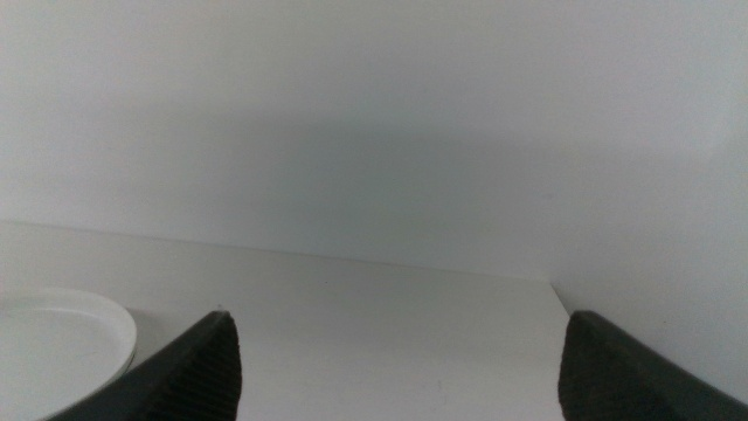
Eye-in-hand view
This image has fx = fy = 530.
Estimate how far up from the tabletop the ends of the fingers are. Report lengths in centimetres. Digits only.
21.3
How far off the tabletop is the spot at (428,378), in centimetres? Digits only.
0.0
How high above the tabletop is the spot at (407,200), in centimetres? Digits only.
8.3
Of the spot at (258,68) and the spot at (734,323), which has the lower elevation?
spot at (734,323)
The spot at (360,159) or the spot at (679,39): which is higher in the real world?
spot at (679,39)
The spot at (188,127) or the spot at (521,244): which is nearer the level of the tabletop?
spot at (521,244)
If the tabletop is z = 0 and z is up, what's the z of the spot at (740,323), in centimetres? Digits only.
4.2
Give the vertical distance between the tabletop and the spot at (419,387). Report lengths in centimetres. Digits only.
0.0
